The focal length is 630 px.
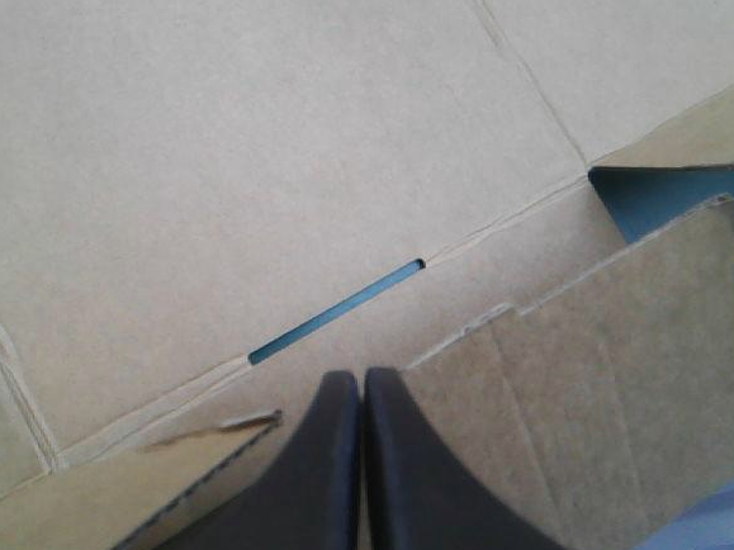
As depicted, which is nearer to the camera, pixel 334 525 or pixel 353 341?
pixel 334 525

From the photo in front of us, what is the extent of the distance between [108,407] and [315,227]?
0.077m

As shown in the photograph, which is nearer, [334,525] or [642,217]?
[334,525]

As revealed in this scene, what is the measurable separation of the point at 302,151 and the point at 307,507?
0.134 m

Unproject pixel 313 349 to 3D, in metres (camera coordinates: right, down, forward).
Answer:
(-0.016, 0.022, 0.184)

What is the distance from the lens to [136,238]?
0.595 feet

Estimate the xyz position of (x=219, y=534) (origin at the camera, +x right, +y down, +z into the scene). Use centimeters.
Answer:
(-1.6, 2.8, 6.8)

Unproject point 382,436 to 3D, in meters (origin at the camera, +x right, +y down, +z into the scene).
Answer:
(0.002, 0.023, 0.092)

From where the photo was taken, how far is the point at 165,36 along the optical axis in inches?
7.43

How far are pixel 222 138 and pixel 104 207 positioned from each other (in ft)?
0.130

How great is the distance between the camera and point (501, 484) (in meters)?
0.153

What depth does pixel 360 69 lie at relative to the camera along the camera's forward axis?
0.196 m

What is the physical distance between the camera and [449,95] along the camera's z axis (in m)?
0.199

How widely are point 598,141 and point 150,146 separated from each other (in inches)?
5.56

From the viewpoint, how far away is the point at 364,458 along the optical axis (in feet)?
0.349

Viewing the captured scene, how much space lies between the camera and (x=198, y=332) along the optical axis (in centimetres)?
18.1

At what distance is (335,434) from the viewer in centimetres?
9.2

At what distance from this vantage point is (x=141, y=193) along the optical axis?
183 millimetres

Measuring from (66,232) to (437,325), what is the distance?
0.365 feet

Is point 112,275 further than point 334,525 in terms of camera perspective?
Yes

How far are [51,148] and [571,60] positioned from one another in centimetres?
16.4
